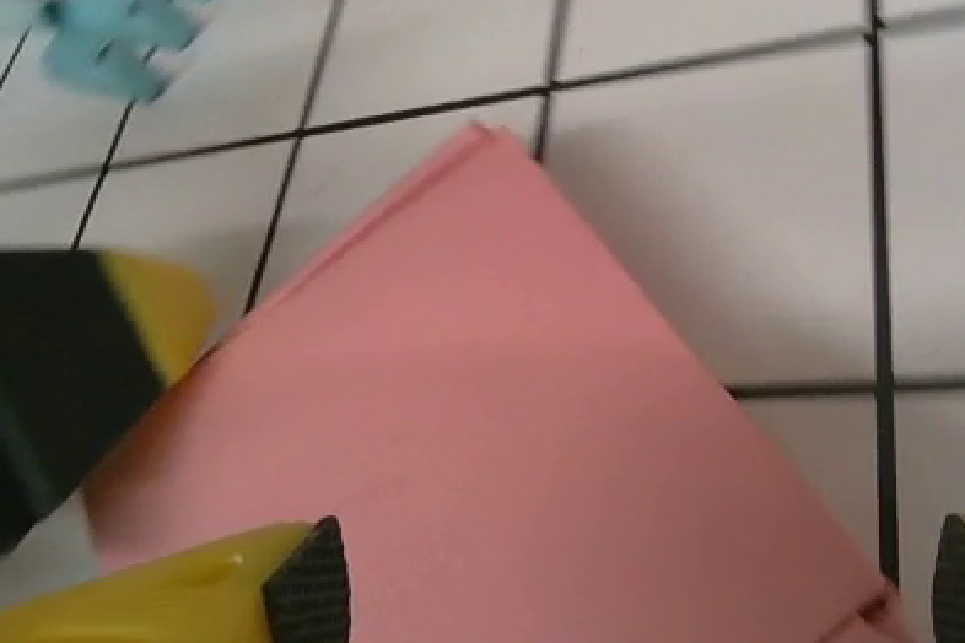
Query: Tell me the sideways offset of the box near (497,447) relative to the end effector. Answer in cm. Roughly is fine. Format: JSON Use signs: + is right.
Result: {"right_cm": -3}
